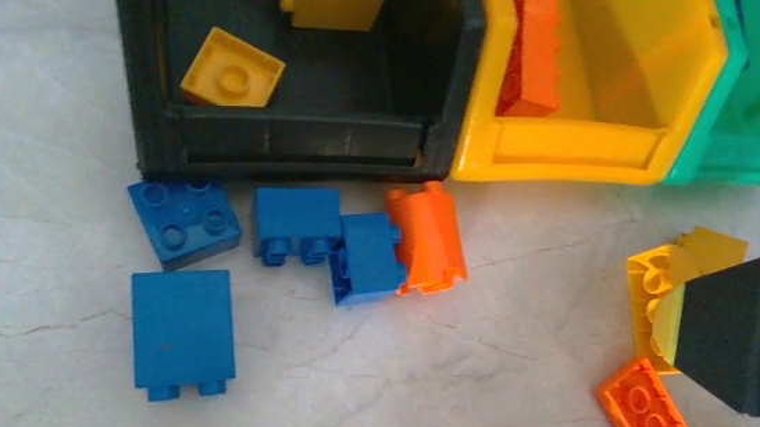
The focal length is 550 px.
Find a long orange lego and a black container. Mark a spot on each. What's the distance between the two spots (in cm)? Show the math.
Long orange lego: at (430, 249), depth ~ 22.6 cm
Black container: at (417, 63), depth ~ 23.5 cm
Difference across the image ~ 8.1 cm
Depth difference = 23.5 - 22.6 = 0.9 cm
Straight-line distance = sqrt(difference across the image**2 + depth difference**2) = sqrt(8.1**2 + 0.9**2) = 8.1 cm
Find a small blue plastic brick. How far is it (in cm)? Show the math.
Pixel: (182, 312)
Edge pixels: (180, 271), (185, 384)
Span in pixels = sqrt((185 - 180)**2 + (384 - 271)**2) = 113 px
Physical span ~ 3.8 cm
Depth = focal length * physical span / span in pixels = 550 * 3.8 / 113 = 18.5 cm
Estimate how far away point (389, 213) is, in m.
0.235
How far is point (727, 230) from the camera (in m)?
0.334
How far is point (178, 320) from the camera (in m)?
0.183
